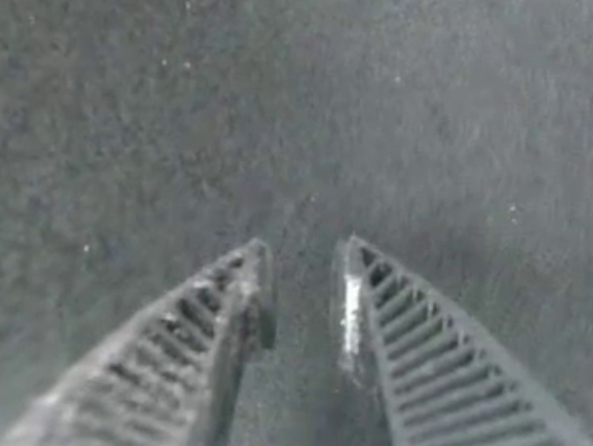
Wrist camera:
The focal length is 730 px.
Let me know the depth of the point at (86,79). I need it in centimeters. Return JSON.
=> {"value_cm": 16.1}
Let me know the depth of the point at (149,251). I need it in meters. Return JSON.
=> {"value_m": 0.157}
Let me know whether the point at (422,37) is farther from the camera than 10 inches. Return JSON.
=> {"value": false}
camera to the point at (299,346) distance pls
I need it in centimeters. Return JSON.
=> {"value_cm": 15.7}
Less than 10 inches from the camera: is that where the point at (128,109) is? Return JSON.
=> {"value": true}
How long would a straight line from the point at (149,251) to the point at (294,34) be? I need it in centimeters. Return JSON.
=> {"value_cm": 6.0}
